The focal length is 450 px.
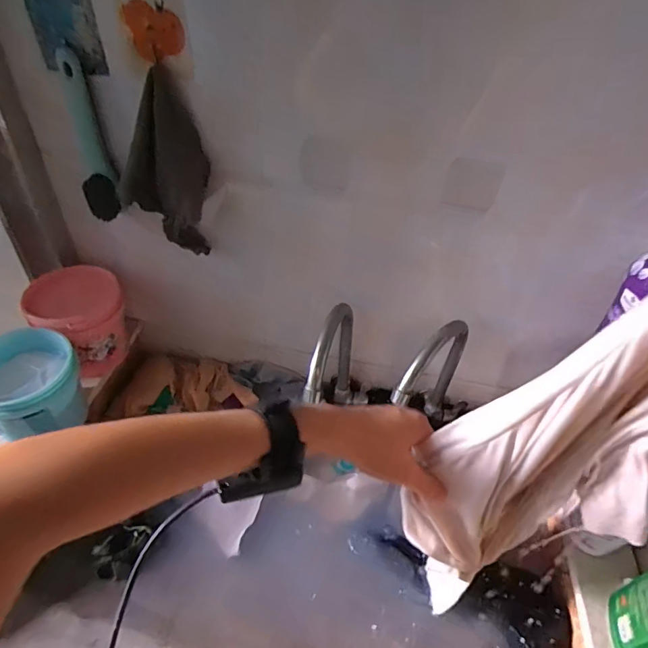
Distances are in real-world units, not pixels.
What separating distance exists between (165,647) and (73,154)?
635 millimetres

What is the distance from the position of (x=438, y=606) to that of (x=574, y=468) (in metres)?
0.303

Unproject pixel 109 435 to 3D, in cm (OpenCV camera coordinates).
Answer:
(-12.4, 6.4, 25.8)

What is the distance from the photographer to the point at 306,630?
1.708 ft

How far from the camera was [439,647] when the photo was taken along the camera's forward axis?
1.706ft

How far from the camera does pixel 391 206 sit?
22.16 inches

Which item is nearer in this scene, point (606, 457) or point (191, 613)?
point (606, 457)

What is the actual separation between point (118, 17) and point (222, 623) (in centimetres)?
67.7

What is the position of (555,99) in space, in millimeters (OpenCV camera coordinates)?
(250, -242, 480)

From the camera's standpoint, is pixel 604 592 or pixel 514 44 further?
pixel 604 592

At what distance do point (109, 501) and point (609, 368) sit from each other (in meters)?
0.305

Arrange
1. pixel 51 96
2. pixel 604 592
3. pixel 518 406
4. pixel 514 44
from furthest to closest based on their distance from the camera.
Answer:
pixel 51 96
pixel 604 592
pixel 514 44
pixel 518 406

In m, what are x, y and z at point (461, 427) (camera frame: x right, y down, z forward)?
(0.110, 0.083, 0.356)

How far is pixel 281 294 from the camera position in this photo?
72.8cm

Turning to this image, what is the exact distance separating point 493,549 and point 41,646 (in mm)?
477

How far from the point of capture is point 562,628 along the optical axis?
53.2 centimetres

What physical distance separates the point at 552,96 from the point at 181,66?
0.405m

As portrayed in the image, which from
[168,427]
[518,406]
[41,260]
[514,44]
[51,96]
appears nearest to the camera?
[168,427]

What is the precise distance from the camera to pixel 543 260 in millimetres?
572

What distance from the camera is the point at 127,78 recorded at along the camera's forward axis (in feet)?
1.642

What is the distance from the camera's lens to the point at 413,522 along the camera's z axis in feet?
1.342

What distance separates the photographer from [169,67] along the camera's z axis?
48.9 centimetres

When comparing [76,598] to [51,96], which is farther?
[51,96]
